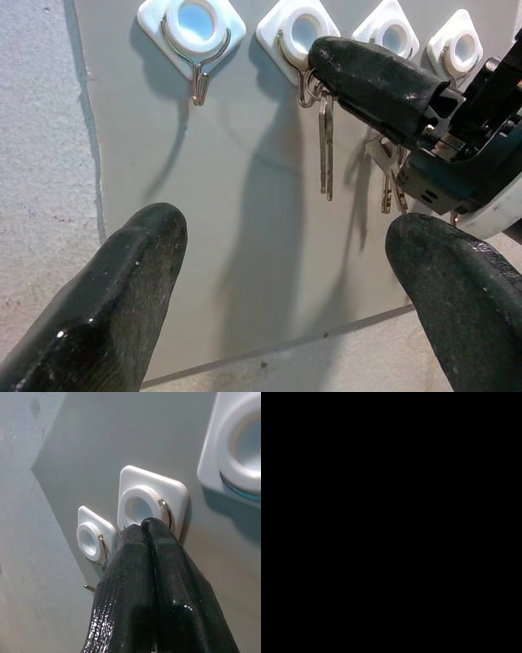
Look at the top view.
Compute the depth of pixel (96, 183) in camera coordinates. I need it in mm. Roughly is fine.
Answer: Maybe 162mm.
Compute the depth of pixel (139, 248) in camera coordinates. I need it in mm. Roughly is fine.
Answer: Maybe 70mm.
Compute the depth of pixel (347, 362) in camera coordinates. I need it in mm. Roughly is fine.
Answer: Maybe 264mm.
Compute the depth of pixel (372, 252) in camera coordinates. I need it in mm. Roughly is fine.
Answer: Maybe 242mm.
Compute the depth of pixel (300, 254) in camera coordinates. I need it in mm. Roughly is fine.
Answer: Maybe 218mm.
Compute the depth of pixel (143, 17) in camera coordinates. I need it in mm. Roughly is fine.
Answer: Maybe 150mm.
